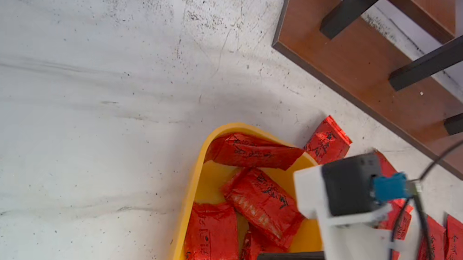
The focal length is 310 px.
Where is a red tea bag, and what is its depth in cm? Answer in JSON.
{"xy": [255, 195], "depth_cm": 36.1}
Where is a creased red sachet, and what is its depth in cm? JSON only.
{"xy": [330, 142], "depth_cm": 44.0}
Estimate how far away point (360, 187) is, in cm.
17.7
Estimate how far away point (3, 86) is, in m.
0.293
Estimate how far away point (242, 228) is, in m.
0.371
